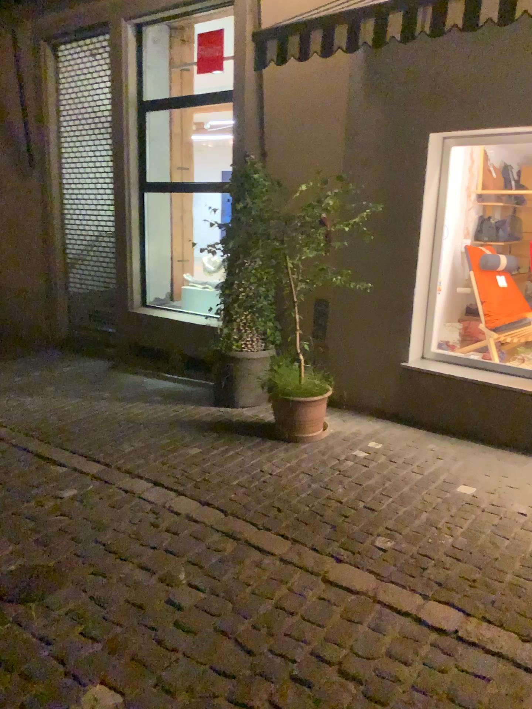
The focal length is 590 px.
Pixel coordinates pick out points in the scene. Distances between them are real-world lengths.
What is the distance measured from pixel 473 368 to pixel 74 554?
3127 millimetres

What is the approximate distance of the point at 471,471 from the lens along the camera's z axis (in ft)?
12.5

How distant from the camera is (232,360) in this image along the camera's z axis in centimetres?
478

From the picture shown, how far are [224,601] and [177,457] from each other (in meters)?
1.65

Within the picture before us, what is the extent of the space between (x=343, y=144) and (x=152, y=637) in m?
3.90

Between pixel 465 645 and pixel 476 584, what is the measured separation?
415 mm

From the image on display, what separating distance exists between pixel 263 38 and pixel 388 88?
126 centimetres

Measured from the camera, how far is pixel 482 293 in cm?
477

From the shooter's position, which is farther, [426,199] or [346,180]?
[346,180]

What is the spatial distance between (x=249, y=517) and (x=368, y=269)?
2409mm

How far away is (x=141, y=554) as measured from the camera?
2.94 metres

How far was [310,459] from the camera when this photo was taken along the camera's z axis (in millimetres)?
4051

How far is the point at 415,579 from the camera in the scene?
9.01ft

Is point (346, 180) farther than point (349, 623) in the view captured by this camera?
Yes

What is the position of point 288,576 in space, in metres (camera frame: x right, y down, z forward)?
(0.11, 1.09, 2.79)

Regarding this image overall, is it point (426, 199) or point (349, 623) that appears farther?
point (426, 199)

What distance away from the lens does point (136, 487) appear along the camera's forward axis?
3680 mm

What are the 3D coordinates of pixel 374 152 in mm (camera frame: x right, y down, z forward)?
(869, -1548, 4688)

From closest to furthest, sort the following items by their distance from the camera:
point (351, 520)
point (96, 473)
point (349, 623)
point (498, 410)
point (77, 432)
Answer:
point (349, 623) → point (351, 520) → point (96, 473) → point (498, 410) → point (77, 432)

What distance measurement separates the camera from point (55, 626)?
238 cm

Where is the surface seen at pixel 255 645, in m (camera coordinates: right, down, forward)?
(-0.04, 1.18, 2.33)

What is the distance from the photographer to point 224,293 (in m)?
4.52

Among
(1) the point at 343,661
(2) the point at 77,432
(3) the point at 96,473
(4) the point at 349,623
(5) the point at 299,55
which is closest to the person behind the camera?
(1) the point at 343,661
